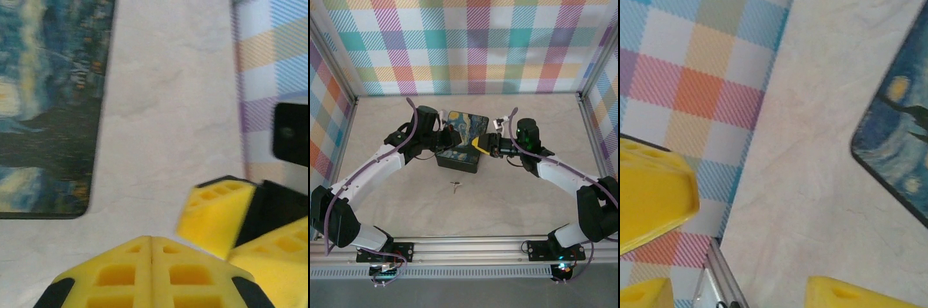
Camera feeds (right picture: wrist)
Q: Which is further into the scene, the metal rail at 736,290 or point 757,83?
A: point 757,83
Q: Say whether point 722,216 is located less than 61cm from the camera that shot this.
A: nope
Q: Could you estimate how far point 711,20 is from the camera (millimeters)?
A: about 675mm
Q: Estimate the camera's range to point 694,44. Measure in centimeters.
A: about 67.2cm
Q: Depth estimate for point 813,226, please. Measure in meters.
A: about 0.447m
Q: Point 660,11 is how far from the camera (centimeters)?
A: about 63.4cm
